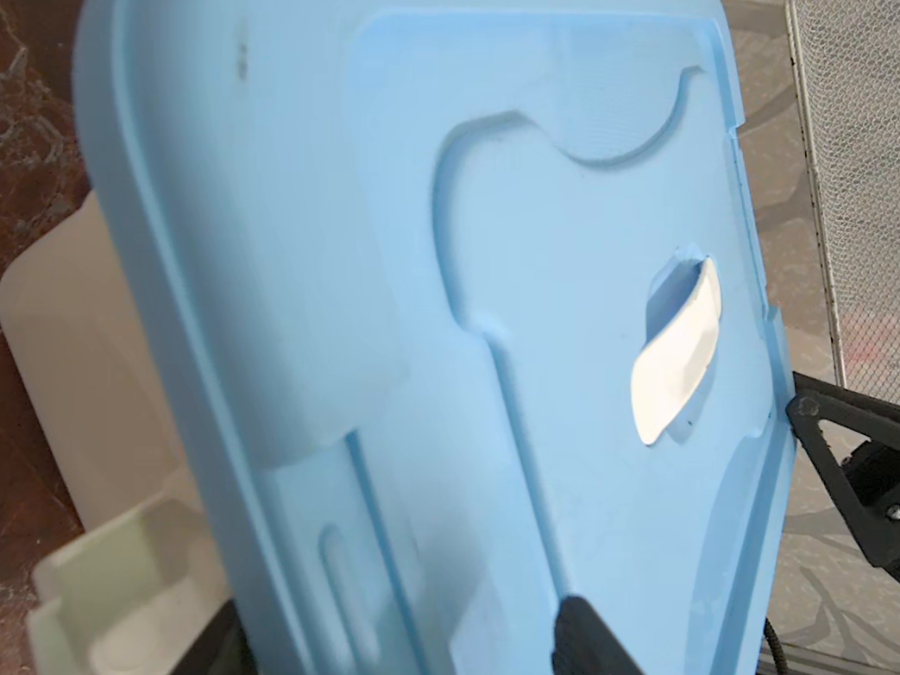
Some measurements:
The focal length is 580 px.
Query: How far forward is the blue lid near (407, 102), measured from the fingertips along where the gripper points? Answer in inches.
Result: 1.4 in
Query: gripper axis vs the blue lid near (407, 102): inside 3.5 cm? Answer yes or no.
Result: no
